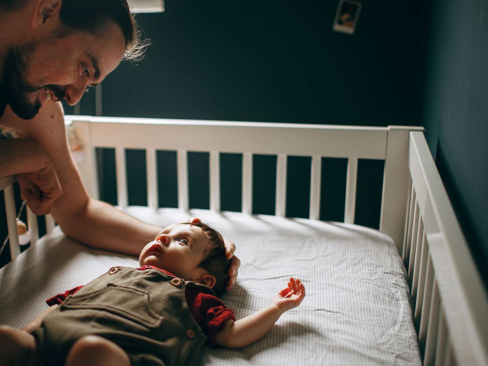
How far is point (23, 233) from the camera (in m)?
1.599
